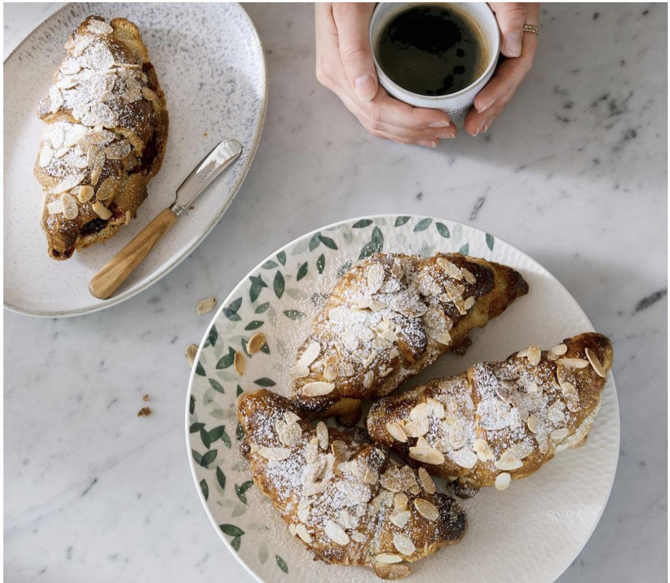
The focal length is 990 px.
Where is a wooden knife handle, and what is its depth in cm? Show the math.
Position in the image: (130, 256)
Opposite edges: (93, 295), (173, 212)
Apparent size = sqrt((173 - 93)**2 + (295 - 212)**2) = 115 px
Physical size ~ 7.6 cm
Depth = focal length * physical size / apparent size = 990 * 7.6 / 115 = 65.4 cm
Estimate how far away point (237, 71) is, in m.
0.676
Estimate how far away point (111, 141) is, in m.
0.639
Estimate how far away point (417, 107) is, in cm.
60.7
